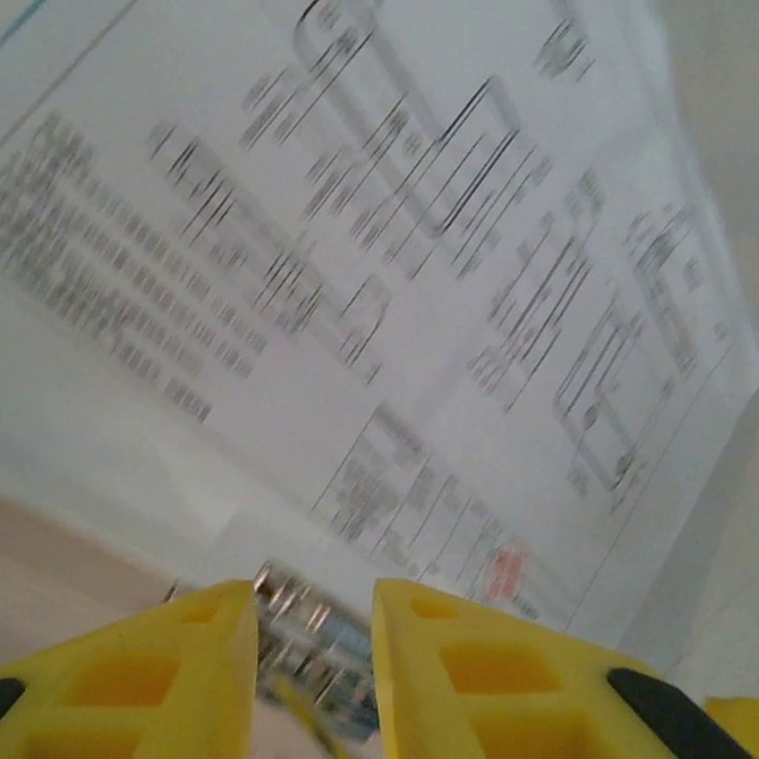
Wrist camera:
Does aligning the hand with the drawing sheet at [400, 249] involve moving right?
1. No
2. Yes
2
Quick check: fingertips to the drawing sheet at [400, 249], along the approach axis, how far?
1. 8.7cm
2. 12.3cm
1
